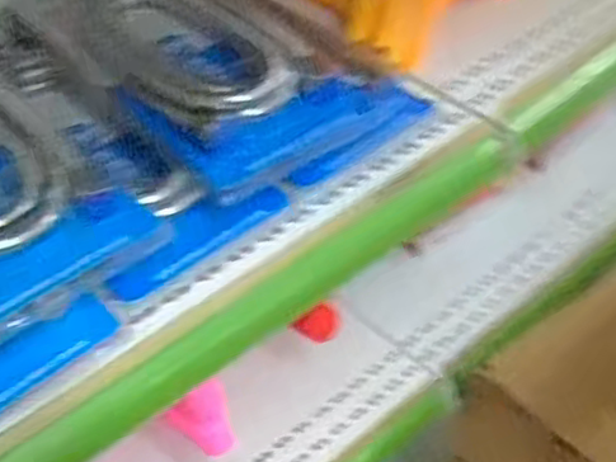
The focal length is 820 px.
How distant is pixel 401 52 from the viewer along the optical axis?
2.232 feet

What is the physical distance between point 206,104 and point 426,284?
0.477m

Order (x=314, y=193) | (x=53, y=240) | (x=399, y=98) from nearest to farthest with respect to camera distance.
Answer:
(x=53, y=240), (x=314, y=193), (x=399, y=98)

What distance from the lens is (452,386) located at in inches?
33.85

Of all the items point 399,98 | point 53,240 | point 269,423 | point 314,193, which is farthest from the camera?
point 269,423

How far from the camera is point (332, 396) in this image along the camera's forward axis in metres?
0.836

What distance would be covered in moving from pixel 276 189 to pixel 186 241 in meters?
0.072

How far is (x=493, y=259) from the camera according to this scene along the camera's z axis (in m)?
0.993

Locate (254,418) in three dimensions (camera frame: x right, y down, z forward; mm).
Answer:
(-53, 186, 809)

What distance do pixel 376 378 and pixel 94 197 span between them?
45.7 cm

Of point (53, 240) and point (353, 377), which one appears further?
point (353, 377)

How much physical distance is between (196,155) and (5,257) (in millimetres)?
139

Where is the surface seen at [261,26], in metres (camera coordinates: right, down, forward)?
(-0.035, -0.148, 0.599)

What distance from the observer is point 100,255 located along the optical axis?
1.529 ft

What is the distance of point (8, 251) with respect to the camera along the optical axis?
0.444 m

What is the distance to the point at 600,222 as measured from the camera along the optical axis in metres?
1.084

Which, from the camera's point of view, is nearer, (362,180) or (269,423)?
(362,180)

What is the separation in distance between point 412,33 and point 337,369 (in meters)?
0.358

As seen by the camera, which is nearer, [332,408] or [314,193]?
[314,193]

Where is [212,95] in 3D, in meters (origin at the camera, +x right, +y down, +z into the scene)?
(-0.062, -0.088, 0.533)

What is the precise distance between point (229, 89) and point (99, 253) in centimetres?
14.1

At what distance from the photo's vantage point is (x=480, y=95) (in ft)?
2.065

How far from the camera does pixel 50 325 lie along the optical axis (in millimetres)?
455
